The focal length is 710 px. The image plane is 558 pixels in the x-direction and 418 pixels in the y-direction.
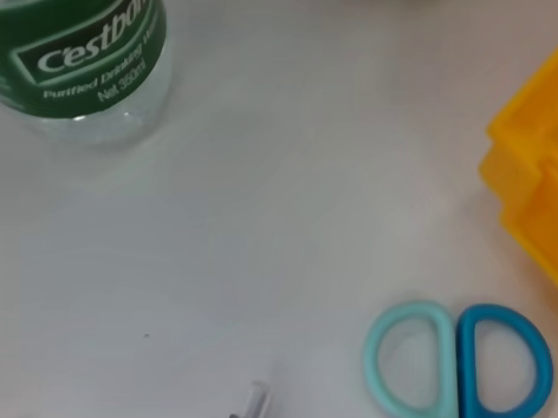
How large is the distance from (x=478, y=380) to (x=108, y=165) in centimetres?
13.3

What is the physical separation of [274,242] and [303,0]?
90 mm

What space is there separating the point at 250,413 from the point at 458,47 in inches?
5.51

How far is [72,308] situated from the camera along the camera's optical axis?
0.219 m

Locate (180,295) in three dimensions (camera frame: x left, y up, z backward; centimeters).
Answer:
(3.1, -2.7, -22.0)

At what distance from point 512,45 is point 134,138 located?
0.132 meters

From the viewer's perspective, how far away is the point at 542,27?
0.823ft

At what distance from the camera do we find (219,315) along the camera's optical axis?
0.715 feet

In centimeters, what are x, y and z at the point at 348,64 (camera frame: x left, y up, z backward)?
(-2.4, 4.9, -24.6)

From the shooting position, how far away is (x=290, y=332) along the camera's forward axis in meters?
0.216

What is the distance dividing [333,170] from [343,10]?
0.199ft

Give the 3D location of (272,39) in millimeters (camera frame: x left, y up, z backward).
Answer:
(2, 59, -250)

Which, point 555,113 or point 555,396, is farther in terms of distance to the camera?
point 555,396

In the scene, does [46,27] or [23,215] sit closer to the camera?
[46,27]

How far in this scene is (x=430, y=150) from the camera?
236 mm

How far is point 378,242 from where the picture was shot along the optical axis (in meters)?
0.226

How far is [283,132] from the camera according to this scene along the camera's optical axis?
238mm

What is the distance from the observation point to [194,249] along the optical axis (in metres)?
0.225

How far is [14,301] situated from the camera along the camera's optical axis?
219 millimetres

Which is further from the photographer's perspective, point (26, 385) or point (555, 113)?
point (26, 385)

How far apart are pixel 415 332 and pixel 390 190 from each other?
46 mm
